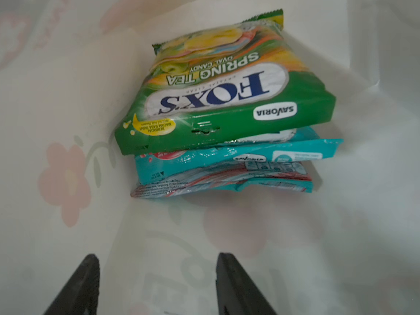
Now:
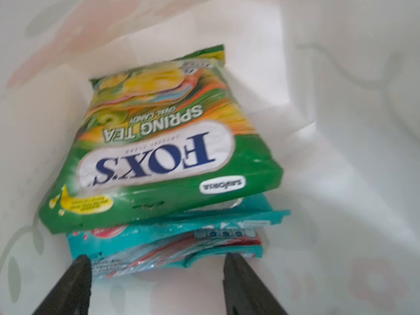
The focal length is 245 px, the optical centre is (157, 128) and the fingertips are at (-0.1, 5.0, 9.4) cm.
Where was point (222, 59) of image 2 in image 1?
[280, 23]
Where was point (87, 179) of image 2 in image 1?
[153, 110]
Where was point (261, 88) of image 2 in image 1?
[322, 54]
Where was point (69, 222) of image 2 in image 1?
[138, 143]
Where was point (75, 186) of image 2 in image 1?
[143, 114]
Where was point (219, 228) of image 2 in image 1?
[270, 160]
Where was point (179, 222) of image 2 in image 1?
[232, 149]
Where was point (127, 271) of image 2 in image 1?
[184, 191]
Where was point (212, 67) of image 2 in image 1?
[269, 25]
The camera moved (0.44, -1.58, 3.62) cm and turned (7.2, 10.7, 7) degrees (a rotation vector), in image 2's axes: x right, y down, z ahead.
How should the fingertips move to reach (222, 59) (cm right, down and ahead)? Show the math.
Same point in image 1: (280, 23)
Lens distortion: small
Corrected for the turn = (280, 23) rotated by (-7.2, -10.7, -7) degrees = (213, 53)
Disparity in x = 213 - 222 = -9 px, too small to triangulate
Depth by eye ≈ 23.5 cm
Right of the camera ≈ 6.3 cm
Down from the camera ≈ -6.2 cm
Offset = (right, down, depth) - fingertips = (6.3, -6.2, 23.5) - (-0.1, 5.0, 9.4) = (6.4, -11.2, 14.1) cm
Would closing now pinch that exact spot? no
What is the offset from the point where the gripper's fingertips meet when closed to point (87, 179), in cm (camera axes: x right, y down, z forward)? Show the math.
Same point in image 1: (153, 110)
Lens distortion: small, but non-square pixels can throw off triangulation
Depth by eye ≈ 15.4 cm
Right of the camera ≈ -4.4 cm
Down from the camera ≈ 3.0 cm
Offset = (right, down, depth) - fingertips = (-4.4, 3.0, 15.4) - (-0.1, 5.0, 9.4) = (-4.3, -2.0, 6.0) cm
Would closing now pinch that exact spot? no
